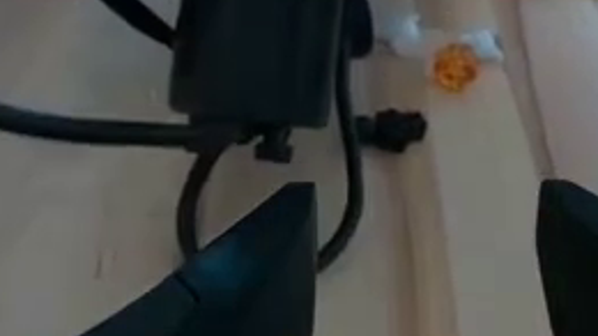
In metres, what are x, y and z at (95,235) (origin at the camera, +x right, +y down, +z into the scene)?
(-0.073, 0.023, 0.278)

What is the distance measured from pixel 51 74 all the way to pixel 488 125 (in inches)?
8.04

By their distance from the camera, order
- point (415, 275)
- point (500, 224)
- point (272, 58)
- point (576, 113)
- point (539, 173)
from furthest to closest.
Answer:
point (576, 113) > point (539, 173) > point (500, 224) > point (415, 275) > point (272, 58)

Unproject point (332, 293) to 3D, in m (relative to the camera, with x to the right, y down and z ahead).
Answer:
(0.012, 0.043, 0.266)

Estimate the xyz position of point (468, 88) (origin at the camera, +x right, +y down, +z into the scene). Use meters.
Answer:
(0.085, -0.040, 0.365)

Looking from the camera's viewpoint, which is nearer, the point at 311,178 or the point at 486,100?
the point at 311,178

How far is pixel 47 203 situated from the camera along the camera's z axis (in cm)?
28.9

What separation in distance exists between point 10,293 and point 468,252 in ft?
0.528

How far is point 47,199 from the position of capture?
291 mm

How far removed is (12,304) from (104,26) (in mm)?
174

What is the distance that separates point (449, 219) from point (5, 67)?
0.703 ft

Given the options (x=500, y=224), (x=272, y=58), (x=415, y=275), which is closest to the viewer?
(x=272, y=58)

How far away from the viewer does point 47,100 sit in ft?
1.103

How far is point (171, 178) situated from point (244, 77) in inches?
3.40

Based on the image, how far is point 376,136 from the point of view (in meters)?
0.325

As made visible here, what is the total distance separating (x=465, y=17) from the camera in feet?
1.379

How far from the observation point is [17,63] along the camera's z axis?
0.356m

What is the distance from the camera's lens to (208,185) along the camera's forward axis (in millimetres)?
301

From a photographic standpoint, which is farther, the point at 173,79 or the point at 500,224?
the point at 500,224

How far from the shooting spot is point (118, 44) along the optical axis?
14.63 inches

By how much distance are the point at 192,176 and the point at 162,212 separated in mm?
19

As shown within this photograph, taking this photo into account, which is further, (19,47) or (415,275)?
(19,47)

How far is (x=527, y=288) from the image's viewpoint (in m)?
0.271
